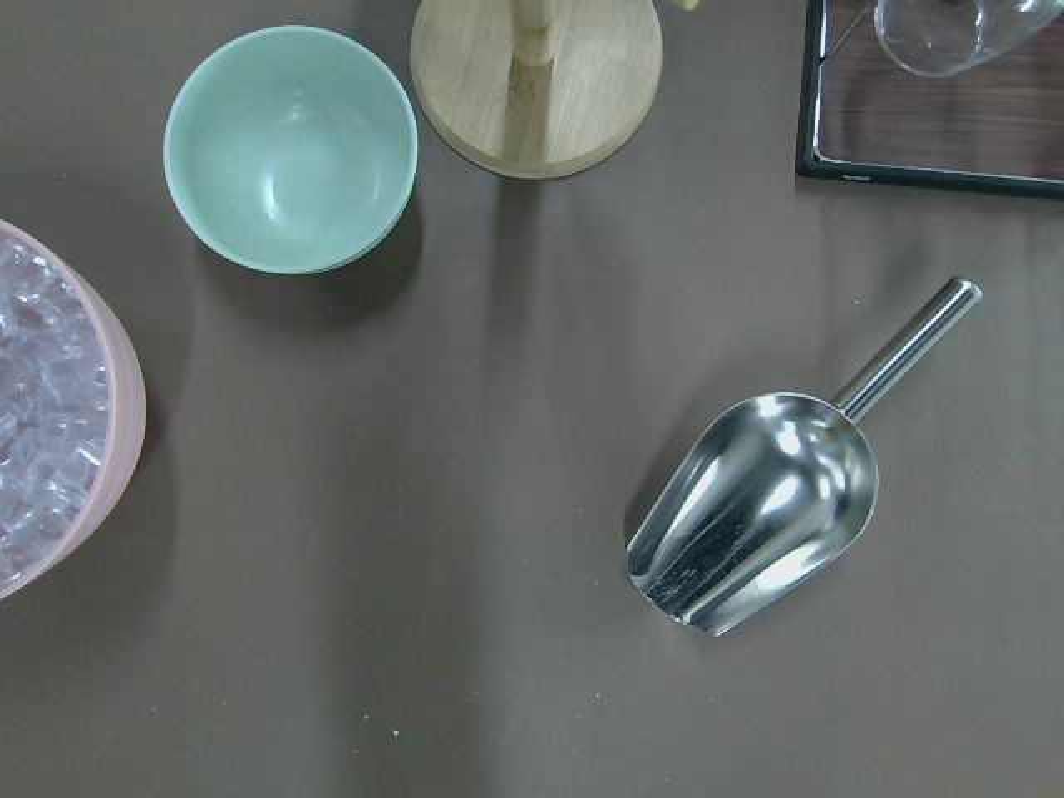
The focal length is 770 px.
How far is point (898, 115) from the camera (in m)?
0.454
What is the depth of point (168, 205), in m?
0.461
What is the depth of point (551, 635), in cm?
44.4
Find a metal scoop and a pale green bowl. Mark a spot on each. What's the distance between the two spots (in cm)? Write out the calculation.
Metal scoop: at (770, 497), depth: about 42.2 cm
Pale green bowl: at (290, 145), depth: about 45.2 cm
Offset across the image: about 34.1 cm
Depth offset = 45.2 - 42.2 = 3.0 cm
Distance = sqrt(offset across the image^2 + depth offset^2) = sqrt(34.1^2 + 3.0^2) = 34.2 cm
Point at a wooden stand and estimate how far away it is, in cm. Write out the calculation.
Location: (534, 87)
Edge pixels: (416, 88), (655, 88)
Span in pixels = 655 - 416 = 239 px
Real span: about 14.2 cm
Depth = focal length * real span / span in pixels = 770 * 14.2 / 239 = 45.7 cm
